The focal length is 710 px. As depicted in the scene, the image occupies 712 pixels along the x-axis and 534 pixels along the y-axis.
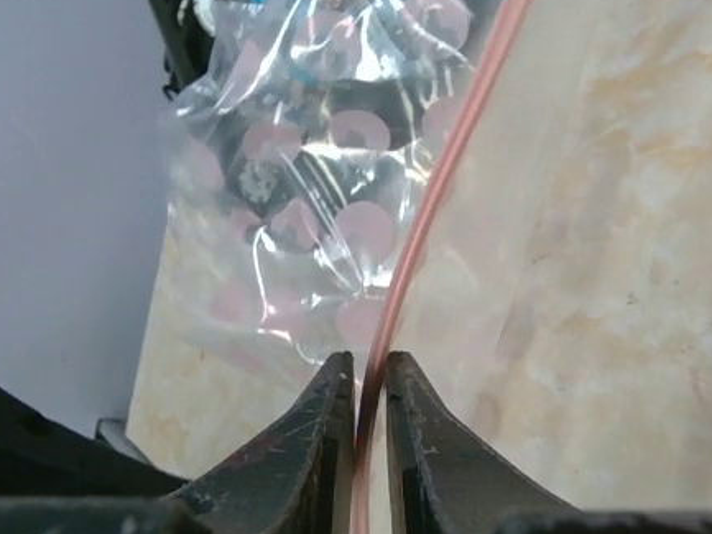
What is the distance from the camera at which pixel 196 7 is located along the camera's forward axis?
18.92 inches

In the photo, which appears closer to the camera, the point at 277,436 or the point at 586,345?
the point at 277,436

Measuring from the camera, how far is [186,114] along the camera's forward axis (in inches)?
16.10

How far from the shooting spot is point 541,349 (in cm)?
27.3

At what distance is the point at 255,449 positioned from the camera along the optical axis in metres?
0.094

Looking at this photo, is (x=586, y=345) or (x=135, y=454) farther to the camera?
(x=135, y=454)

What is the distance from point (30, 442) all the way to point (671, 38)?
0.798 feet

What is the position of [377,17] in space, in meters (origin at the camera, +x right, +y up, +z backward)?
(0.010, 0.111, -0.317)

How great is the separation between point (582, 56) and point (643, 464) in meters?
0.158

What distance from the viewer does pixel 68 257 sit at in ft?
2.063

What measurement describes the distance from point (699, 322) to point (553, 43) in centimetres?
13.5

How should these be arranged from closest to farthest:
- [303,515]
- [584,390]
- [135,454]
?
1. [303,515]
2. [584,390]
3. [135,454]

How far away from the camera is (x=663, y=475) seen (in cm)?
22.5

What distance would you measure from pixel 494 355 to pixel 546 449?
45 mm

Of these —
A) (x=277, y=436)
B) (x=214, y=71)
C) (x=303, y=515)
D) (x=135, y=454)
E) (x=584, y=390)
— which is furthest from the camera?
(x=135, y=454)

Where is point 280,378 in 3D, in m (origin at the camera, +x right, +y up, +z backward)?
(-0.044, -0.067, -0.425)

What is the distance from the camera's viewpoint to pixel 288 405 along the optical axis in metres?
0.414

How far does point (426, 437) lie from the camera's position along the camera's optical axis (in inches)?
3.84

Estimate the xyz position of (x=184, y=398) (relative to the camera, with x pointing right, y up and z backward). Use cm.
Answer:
(-12.5, -9.7, -52.8)

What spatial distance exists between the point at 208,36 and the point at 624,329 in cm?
35.6

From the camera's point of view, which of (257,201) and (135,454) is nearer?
(257,201)

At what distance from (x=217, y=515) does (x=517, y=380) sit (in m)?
0.225

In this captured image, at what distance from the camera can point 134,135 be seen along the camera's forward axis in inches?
25.47
